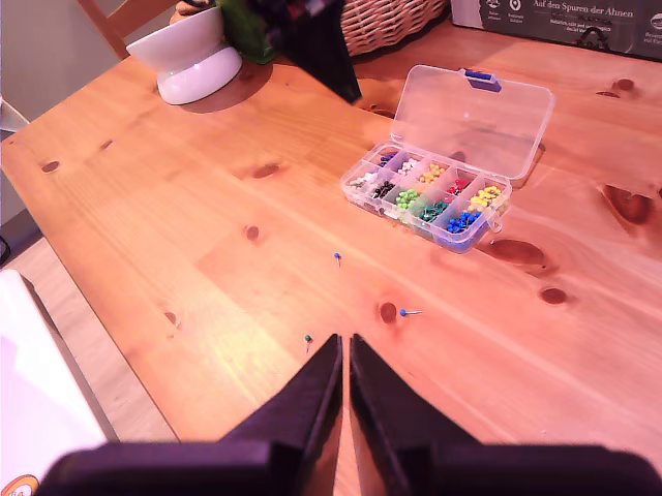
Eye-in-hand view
With the point at (x=329, y=270) set to zero depth, the point at (x=326, y=95) sits at 17.2cm.
Measured point to point, the point at (x=307, y=404) and the point at (x=491, y=300) are 23.2cm apart.
From the lens, the point at (x=307, y=404) is about 9.1cm away.
For the point at (x=505, y=414) versus the point at (x=587, y=197), closer to the camera is the point at (x=505, y=414).
